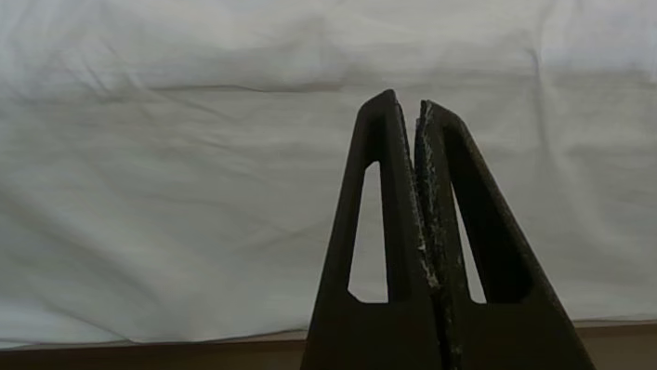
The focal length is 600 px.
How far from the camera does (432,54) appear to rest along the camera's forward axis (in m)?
0.33

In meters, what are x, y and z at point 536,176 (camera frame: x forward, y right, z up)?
(0.364, 0.130, 0.006)

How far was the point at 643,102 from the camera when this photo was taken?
33.5 cm

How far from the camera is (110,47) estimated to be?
0.34 meters

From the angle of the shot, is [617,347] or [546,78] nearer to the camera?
[546,78]

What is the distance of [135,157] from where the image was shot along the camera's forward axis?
377 millimetres

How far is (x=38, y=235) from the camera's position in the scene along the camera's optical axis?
41.8 cm

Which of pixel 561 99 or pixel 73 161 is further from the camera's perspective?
pixel 73 161

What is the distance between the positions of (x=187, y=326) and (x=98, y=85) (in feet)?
0.63

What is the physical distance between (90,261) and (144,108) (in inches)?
5.14

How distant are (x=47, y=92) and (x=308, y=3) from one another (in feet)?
0.52

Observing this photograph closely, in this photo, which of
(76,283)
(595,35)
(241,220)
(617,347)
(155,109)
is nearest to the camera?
(595,35)

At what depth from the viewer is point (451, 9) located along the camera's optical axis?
0.33 m

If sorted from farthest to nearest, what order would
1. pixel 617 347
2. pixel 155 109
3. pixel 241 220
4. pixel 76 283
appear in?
pixel 617 347
pixel 76 283
pixel 241 220
pixel 155 109

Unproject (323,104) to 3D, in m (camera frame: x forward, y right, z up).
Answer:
(0.349, -0.002, 0.047)

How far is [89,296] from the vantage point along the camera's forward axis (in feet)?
1.48

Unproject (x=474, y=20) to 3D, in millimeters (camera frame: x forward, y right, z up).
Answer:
(329, 83, 93)

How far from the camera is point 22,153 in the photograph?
0.37 metres

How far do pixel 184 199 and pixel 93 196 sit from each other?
5.7cm

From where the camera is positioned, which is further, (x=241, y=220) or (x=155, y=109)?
(x=241, y=220)

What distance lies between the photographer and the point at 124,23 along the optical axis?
0.34 m

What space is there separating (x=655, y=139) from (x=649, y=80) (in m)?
0.04

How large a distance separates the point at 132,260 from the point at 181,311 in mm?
53
